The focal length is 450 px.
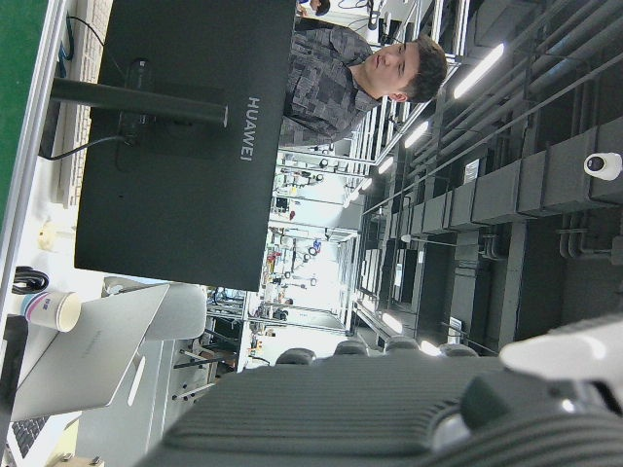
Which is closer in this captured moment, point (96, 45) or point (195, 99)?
point (195, 99)

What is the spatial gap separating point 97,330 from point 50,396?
0.140 m

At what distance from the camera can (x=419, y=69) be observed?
53.37 inches

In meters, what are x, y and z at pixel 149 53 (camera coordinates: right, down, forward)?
(-0.269, -0.302, 0.743)

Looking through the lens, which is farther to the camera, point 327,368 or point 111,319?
point 111,319

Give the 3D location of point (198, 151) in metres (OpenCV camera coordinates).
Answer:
(-0.189, -0.141, 0.742)

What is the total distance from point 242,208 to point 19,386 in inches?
20.13

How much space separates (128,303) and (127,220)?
0.249 m

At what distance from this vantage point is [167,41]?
0.742 metres

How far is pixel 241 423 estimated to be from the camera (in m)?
0.087

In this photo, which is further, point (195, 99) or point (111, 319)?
point (111, 319)

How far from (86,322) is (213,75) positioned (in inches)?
21.47

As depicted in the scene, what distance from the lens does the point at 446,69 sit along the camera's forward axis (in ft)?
4.505

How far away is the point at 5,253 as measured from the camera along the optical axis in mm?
383

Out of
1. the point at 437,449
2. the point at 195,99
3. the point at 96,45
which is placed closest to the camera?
the point at 437,449

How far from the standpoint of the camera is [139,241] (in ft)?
2.465

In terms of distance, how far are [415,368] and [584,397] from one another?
1.50 inches

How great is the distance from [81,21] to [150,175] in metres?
0.312

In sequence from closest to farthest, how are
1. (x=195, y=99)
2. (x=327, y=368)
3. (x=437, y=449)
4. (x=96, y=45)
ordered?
1. (x=437, y=449)
2. (x=327, y=368)
3. (x=195, y=99)
4. (x=96, y=45)

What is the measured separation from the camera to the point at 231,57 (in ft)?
2.431

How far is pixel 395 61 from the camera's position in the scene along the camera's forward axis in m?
1.364

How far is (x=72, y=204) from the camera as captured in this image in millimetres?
840

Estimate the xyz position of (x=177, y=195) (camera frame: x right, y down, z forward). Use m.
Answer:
(-0.223, -0.069, 0.745)
